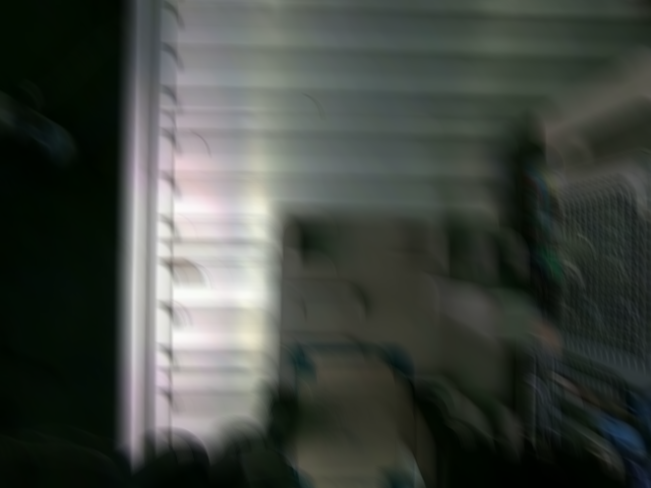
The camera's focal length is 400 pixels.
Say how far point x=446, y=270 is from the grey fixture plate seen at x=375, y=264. 65 mm
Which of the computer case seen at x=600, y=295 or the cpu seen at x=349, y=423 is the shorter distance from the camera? The cpu
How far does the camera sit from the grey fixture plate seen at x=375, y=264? 368 mm
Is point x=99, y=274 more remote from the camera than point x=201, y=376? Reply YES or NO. YES
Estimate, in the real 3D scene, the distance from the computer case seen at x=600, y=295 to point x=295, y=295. 231 mm
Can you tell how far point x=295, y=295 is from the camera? 355 mm
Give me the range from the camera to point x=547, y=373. 360 mm
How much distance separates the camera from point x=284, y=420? 132 mm
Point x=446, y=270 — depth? 371 mm
